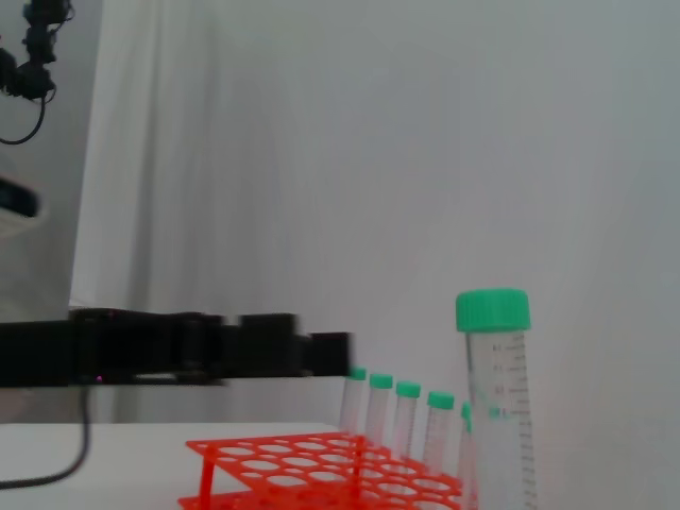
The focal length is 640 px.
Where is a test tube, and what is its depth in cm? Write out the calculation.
Pixel: (353, 392)
Edges: (347, 431), (357, 367)
Apparent size = √((357 - 347)² + (431 - 367)²) = 65 px
Real size ≈ 5.5 cm
Depth = focal length × real size / apparent size = 640 × 5.5 / 65 = 54.2 cm
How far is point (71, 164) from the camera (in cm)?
172.5
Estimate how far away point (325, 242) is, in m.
0.889
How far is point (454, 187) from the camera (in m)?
0.697
